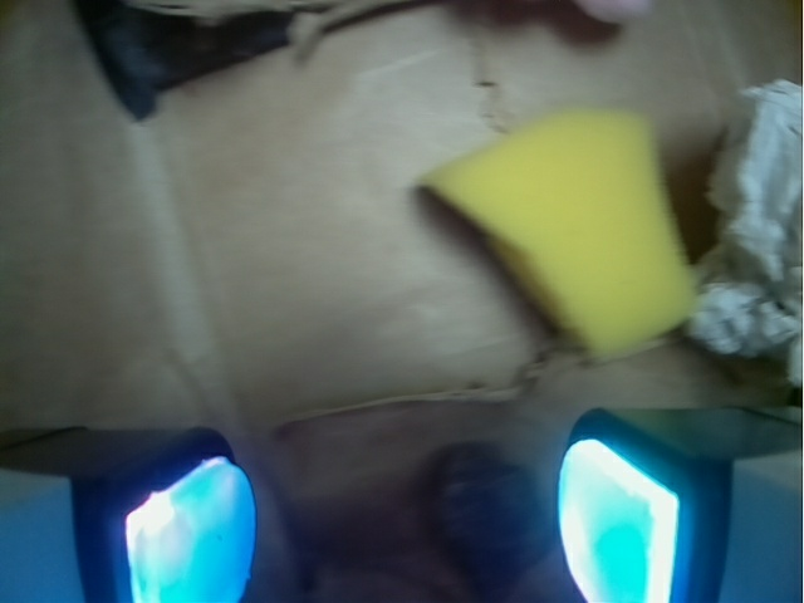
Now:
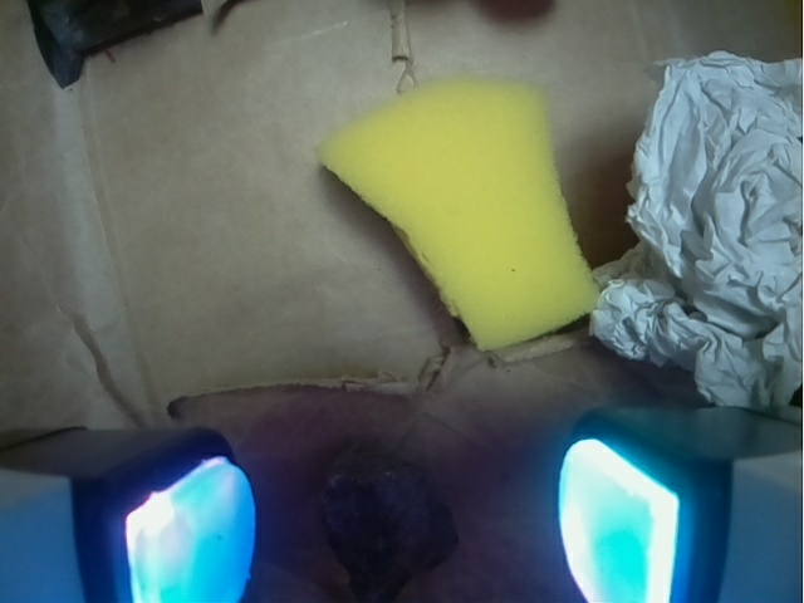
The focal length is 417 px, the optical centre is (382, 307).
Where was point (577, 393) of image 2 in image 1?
[662, 387]
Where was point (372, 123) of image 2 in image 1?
[491, 154]
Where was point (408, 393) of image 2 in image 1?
[508, 400]
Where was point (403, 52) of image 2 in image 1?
[491, 78]
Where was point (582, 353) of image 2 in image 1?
[670, 350]
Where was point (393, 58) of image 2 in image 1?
[481, 84]
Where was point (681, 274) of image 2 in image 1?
[783, 279]
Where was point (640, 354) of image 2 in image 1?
[733, 349]
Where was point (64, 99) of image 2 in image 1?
[142, 135]
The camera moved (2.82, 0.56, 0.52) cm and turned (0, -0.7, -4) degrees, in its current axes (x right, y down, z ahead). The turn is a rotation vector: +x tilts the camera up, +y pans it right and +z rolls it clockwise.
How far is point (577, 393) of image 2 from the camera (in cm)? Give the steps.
Same point in image 1: (662, 387)
Lens distortion: too large to triangulate
Estimated depth ~ 10.9 cm
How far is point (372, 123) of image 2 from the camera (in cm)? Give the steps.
Same point in image 1: (491, 154)
Lens distortion: small
Corrected for the turn = (491, 154) rotated by (0, 0.7, 4) degrees = (507, 162)
Shift in x = 507 - 372 = 135 px
Pixels from centre = 507 - 382 = 125 px
Depth = (focal length * move right - pixels from centre * move ahead) / shift = (417 * 2.82 - 125 * 0.52) / 135 = (1175.94 - 65) / 135 = 1110.94 / 135 = 8.2 cm
